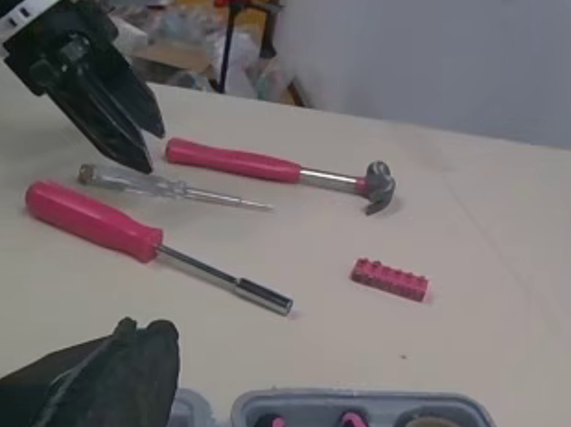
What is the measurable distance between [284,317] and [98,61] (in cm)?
19.9

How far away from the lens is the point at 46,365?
8.1 cm

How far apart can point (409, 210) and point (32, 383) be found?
505 millimetres

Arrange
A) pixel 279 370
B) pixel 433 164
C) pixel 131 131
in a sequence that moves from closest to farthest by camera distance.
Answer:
1. pixel 279 370
2. pixel 131 131
3. pixel 433 164

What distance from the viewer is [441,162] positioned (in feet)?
2.221

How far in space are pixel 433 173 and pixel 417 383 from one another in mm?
314

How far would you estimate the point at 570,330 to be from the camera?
0.446m

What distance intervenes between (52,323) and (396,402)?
170 millimetres

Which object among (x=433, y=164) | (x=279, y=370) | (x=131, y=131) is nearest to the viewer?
(x=279, y=370)

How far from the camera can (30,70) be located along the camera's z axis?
18.21 inches

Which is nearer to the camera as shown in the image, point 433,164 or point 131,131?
point 131,131

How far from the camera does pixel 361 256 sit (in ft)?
1.577

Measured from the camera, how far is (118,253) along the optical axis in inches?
17.03

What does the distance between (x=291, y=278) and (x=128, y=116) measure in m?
0.150

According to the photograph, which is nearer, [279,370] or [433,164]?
[279,370]

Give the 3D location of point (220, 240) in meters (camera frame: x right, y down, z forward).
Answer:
(-0.040, 0.017, 0.464)

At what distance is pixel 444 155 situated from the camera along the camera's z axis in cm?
70.1

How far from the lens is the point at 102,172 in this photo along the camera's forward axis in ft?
1.647

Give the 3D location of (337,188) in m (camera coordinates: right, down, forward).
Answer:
(0.042, -0.019, 0.572)

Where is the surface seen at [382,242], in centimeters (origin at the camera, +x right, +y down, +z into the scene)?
(6.8, 2.0, 50.8)

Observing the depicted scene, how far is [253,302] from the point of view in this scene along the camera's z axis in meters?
0.410

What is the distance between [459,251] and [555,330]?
10.0 centimetres
